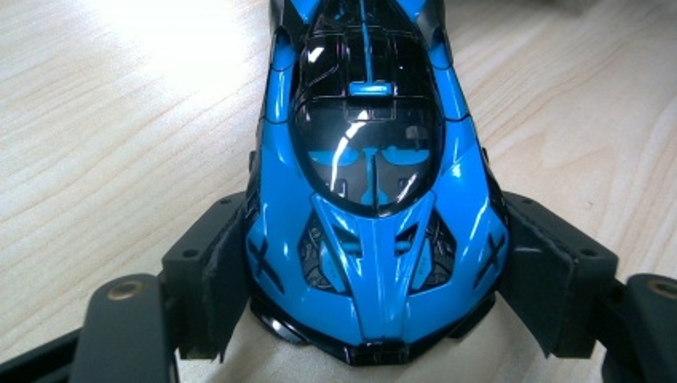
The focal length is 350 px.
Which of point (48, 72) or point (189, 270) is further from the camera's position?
point (48, 72)

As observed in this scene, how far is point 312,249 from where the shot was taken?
7.7 centimetres

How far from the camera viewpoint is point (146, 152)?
0.412 feet

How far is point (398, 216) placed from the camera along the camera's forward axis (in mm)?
79

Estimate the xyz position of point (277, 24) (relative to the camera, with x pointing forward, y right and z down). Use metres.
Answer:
(0.107, -0.019, -0.052)

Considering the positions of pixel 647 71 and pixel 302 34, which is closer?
pixel 302 34

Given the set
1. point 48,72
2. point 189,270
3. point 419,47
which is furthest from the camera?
point 48,72

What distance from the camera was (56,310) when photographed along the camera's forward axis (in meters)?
0.10

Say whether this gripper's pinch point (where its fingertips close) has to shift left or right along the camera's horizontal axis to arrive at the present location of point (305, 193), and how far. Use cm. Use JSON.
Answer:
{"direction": "left", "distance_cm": 1.7}

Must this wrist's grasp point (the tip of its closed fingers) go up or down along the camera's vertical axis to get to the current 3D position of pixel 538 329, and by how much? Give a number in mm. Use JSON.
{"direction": "down", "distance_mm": 21}

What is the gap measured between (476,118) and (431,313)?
89 millimetres

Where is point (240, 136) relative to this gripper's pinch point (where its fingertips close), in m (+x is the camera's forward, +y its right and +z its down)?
(0.016, -0.046, -0.028)

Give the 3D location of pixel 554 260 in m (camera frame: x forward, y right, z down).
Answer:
(0.066, 0.041, 0.013)

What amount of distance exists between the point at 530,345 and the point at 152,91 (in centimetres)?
16.0

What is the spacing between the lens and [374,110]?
0.283ft

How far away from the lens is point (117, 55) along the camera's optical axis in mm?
152

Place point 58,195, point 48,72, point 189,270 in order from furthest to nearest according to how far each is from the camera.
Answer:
point 48,72 → point 58,195 → point 189,270

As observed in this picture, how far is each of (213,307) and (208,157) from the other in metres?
0.07

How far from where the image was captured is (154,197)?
4.58 inches

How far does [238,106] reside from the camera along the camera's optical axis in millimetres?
137

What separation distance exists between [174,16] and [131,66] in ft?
0.12

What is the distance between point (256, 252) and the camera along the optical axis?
76 mm

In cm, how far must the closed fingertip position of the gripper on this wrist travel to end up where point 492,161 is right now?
5.0

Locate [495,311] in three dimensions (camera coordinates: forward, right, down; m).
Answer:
(0.097, 0.044, 0.034)

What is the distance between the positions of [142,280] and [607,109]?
0.554 ft

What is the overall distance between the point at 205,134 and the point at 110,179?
35mm

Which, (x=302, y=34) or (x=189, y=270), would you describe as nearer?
(x=189, y=270)
